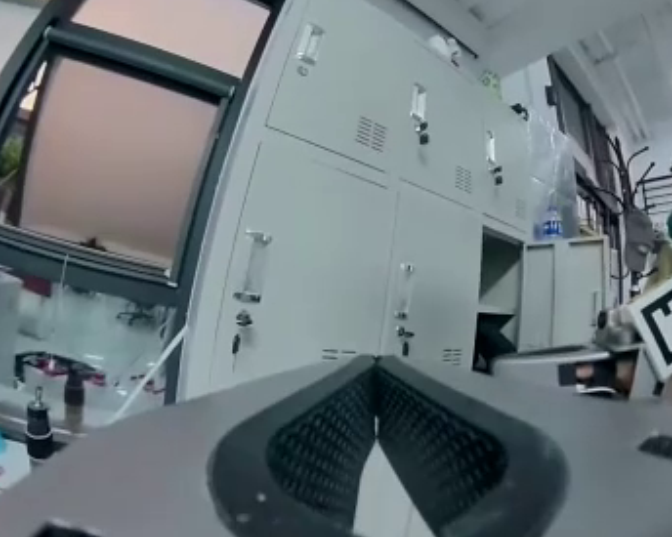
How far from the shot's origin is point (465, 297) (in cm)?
66.5

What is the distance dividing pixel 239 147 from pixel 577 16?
1864mm

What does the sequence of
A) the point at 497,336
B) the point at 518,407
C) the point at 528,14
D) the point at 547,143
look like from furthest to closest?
the point at 528,14, the point at 547,143, the point at 497,336, the point at 518,407

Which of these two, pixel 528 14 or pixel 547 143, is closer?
pixel 547 143

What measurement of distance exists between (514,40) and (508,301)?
1574mm

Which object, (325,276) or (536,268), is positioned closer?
(325,276)

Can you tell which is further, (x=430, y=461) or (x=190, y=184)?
(x=190, y=184)

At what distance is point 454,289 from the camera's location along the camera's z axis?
647 mm

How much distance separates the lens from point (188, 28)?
102.1 cm

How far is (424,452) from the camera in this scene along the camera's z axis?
0.084 m

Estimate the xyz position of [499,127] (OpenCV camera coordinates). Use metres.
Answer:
(0.512, -0.432, 0.767)

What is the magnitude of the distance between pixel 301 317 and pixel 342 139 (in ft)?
1.079

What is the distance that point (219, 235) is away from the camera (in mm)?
422

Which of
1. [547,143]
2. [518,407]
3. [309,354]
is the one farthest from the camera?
[547,143]

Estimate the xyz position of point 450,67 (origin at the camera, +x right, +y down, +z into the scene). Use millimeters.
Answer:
(320, -565, 669)

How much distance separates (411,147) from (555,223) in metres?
0.618

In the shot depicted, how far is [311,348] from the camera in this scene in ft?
1.604

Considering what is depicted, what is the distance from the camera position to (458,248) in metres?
0.655

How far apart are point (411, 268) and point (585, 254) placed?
0.544 metres

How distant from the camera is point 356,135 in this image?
529 mm

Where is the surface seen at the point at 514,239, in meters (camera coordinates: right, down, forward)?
(0.535, -0.074, 0.788)

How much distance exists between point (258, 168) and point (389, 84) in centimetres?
37.2

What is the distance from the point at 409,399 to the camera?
0.306 feet
